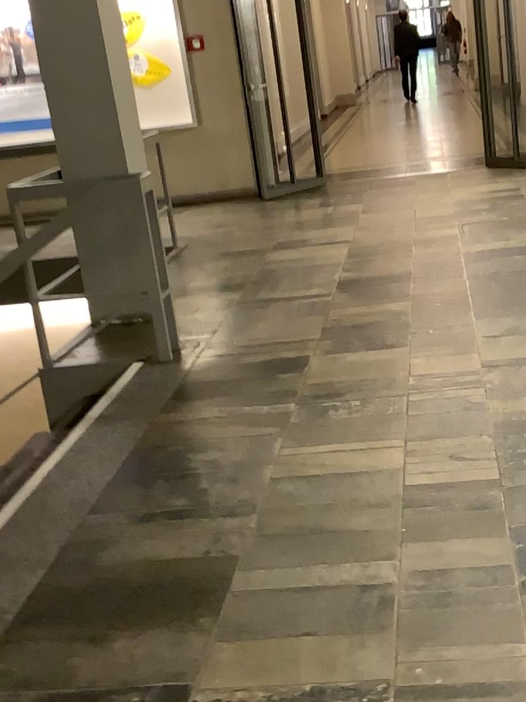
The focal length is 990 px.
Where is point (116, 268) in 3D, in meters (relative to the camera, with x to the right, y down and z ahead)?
(-0.71, -0.40, 4.81)

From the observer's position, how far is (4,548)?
3.16 m

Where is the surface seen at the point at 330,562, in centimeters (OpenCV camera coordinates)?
(19, 59, 277)

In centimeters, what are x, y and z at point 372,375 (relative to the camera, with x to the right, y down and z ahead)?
(47, 10, 417)

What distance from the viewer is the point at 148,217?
4.72 meters

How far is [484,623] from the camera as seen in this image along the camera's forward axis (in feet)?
7.75

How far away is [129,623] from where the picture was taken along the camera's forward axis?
2624mm

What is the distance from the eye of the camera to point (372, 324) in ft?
15.8

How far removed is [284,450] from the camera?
3579 mm

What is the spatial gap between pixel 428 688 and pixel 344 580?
1.71 ft

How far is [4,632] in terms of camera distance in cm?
267

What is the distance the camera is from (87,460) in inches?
149

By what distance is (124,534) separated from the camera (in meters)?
3.13
